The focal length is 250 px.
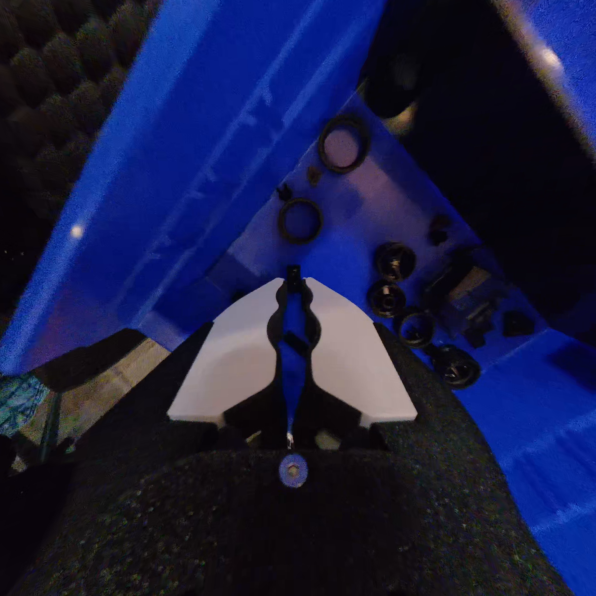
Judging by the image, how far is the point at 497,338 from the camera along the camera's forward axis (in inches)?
6.46

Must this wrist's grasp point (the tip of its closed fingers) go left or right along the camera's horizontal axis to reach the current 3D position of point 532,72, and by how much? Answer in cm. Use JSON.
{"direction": "right", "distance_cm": 5.5}

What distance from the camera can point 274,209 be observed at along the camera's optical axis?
0.140 meters

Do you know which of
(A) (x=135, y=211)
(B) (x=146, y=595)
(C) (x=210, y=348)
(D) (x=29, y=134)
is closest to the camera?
(B) (x=146, y=595)

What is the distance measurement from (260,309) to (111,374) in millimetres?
1286

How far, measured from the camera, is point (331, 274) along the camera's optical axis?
154 millimetres

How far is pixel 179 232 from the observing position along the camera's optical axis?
8.1 cm

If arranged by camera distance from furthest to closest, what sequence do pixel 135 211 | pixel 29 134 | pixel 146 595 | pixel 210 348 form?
pixel 29 134
pixel 210 348
pixel 135 211
pixel 146 595

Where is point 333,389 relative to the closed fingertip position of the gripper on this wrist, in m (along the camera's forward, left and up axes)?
(-0.074, -0.012, -0.034)

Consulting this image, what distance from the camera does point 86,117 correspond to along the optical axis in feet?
0.367

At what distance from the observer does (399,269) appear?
14.3 cm

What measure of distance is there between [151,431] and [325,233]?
0.120 meters

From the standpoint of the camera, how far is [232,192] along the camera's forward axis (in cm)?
9.0

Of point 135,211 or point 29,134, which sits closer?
point 135,211

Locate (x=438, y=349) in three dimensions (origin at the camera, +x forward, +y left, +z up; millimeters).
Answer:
(165, -93, -34)

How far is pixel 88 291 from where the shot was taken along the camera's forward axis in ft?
0.213

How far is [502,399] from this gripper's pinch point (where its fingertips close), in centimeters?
14.8

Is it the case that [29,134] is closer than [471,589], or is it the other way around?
[471,589]

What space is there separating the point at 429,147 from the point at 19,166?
0.193m

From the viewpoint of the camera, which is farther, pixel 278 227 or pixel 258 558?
pixel 278 227

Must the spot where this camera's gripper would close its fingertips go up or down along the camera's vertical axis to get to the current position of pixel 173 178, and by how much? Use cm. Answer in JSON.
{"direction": "up", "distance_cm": 1.9}

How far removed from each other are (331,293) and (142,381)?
0.077 m

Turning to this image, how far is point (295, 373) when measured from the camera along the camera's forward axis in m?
0.175

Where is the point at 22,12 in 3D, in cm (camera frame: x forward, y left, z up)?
(9.9, 10.9, 11.3)

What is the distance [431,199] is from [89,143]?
0.559 ft

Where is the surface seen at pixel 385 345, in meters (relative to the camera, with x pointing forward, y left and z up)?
(0.085, -0.030, -0.016)

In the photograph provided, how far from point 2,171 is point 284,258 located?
0.146 m
